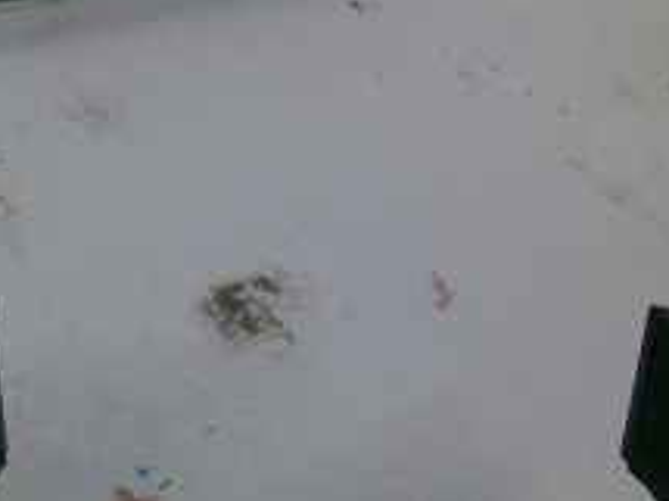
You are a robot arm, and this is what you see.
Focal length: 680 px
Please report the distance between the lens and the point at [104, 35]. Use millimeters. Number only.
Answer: 210
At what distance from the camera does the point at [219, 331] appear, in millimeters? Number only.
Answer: 156
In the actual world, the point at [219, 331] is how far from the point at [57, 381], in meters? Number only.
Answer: 0.039
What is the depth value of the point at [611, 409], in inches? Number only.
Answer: 7.2
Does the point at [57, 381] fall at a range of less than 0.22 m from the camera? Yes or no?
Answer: yes
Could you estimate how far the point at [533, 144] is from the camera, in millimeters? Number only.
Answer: 250
